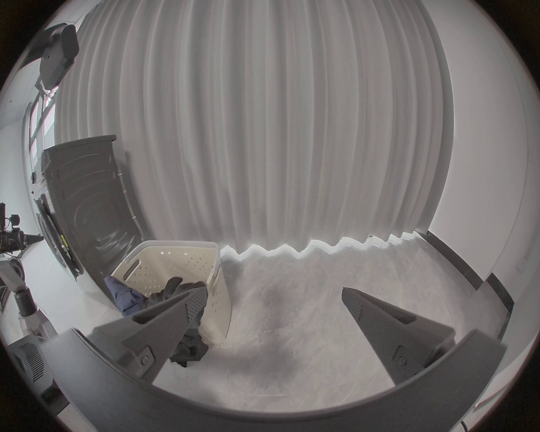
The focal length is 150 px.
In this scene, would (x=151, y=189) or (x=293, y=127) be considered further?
(x=151, y=189)

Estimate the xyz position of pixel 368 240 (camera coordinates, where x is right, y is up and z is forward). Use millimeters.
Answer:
(764, -188, 1000)

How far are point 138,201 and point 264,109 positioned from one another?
91.6 cm

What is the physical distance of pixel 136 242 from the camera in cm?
65.5

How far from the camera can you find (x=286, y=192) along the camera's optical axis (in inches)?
31.23

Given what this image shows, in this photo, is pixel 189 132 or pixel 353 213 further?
pixel 353 213

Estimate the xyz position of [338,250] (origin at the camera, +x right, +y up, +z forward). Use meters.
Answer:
(0.476, -0.242, 0.955)

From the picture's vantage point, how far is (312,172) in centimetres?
70.5

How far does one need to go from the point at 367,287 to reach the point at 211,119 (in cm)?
120.6

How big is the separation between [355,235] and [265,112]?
950 mm

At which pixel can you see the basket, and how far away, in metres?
(168, 261), 0.543 metres

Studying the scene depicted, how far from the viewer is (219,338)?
0.44 m

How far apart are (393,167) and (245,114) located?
0.92 m

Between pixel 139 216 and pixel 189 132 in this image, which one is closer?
pixel 189 132

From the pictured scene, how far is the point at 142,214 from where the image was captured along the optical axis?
2.535 ft

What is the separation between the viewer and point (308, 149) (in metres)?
0.66

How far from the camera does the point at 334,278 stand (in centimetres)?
74.7

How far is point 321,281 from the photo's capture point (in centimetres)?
73.7
